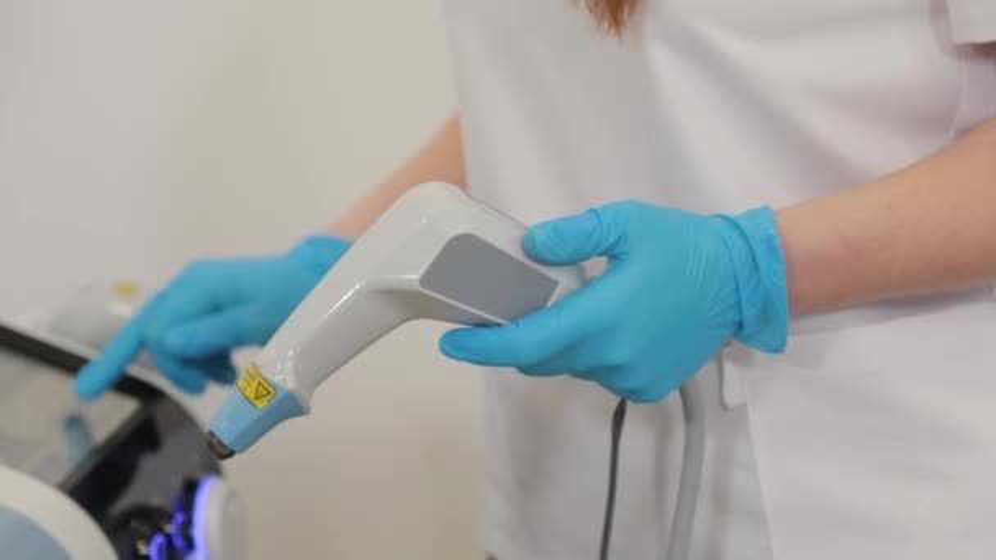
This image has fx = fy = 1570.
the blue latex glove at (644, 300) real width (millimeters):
103
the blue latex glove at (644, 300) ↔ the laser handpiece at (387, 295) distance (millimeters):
136
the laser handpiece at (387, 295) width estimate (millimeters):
49
